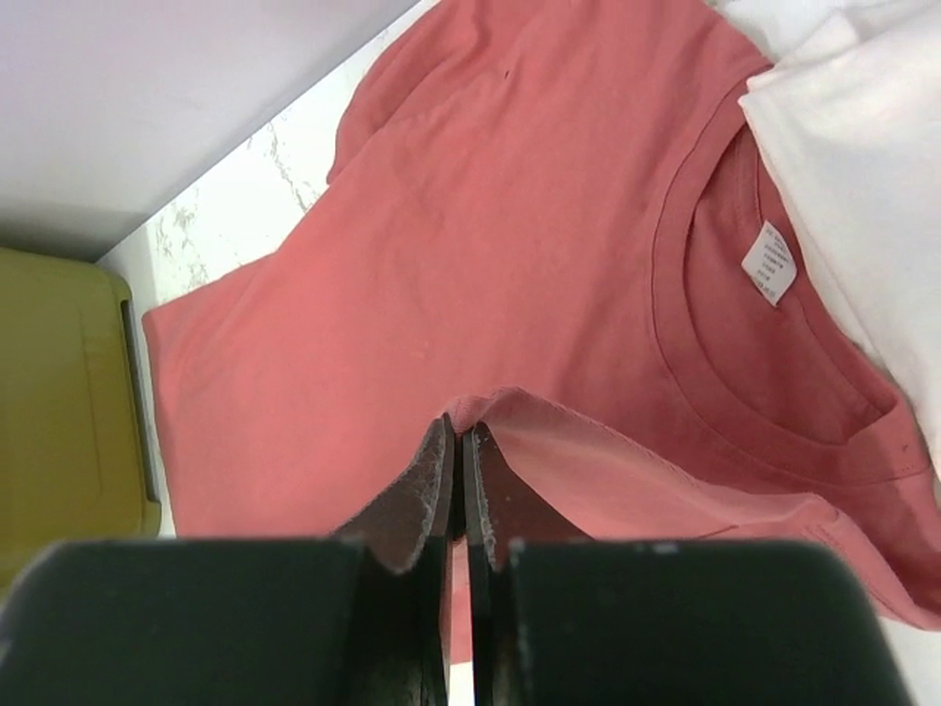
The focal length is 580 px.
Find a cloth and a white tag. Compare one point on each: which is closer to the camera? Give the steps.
Cloth: at (547, 205), depth ≈ 35.1 cm
White tag: at (769, 265), depth ≈ 27.6 cm
Depths: 27.6 < 35.1
Closer: white tag
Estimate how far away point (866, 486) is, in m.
0.238
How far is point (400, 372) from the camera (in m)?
0.421
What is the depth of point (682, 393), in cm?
30.4
